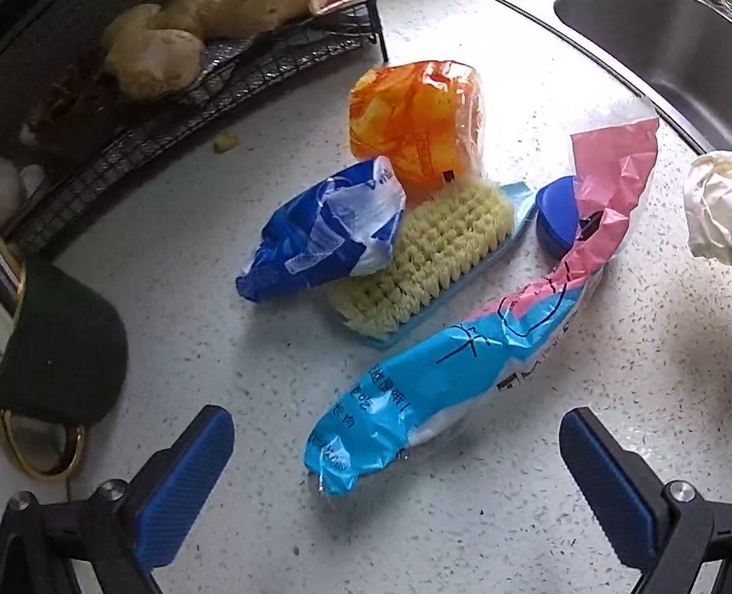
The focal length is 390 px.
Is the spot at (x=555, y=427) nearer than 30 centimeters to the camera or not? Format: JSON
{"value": true}
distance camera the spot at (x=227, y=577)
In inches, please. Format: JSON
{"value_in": 6.5}
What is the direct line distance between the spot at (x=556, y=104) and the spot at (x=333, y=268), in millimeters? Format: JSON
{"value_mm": 217}
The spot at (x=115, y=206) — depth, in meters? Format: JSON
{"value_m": 0.282}
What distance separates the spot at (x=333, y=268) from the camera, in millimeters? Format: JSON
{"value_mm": 172}
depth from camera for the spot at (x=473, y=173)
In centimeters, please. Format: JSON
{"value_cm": 19.4}
